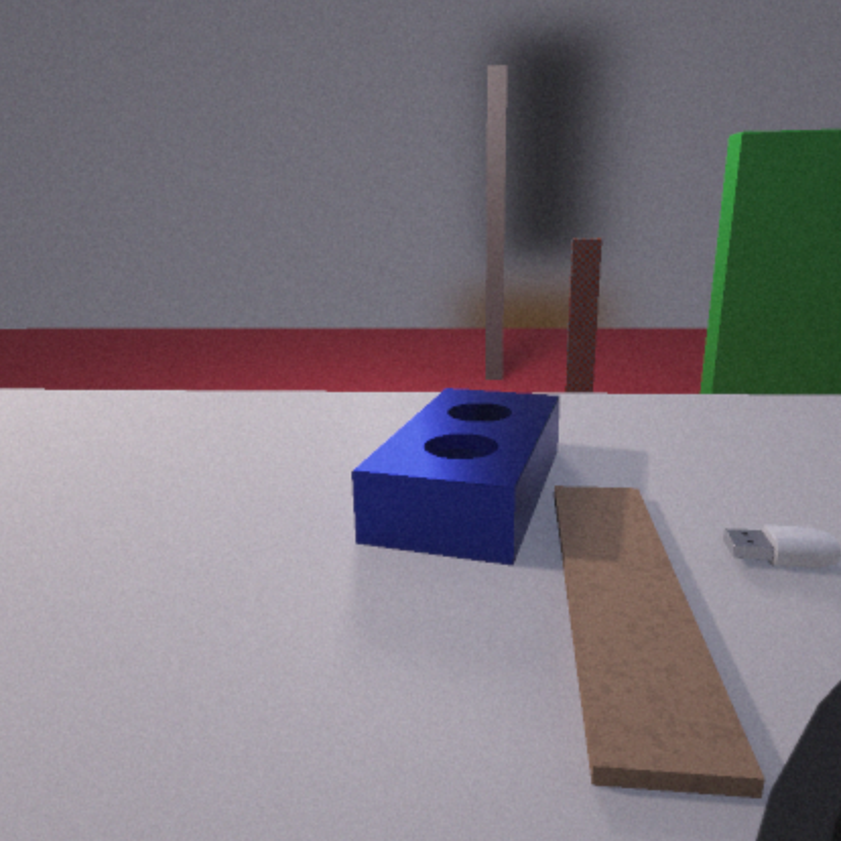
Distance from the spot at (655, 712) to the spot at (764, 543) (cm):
9.0
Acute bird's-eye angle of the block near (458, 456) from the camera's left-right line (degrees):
71
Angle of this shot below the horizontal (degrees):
18
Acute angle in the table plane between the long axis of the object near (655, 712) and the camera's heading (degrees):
8
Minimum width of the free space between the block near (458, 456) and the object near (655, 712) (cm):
0.5
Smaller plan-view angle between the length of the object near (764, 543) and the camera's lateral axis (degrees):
10
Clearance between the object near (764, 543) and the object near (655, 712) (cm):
2.1
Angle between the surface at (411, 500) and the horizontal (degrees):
90
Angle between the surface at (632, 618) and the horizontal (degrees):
0
